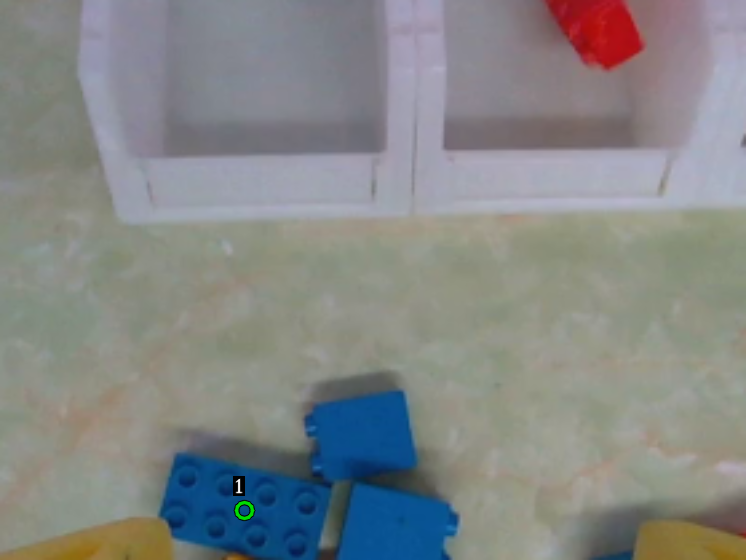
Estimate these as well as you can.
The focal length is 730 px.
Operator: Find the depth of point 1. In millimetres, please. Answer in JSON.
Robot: {"answer_mm": 286}
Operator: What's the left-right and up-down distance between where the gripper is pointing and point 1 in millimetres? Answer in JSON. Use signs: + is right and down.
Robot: {"right_mm": -63, "down_mm": 145}
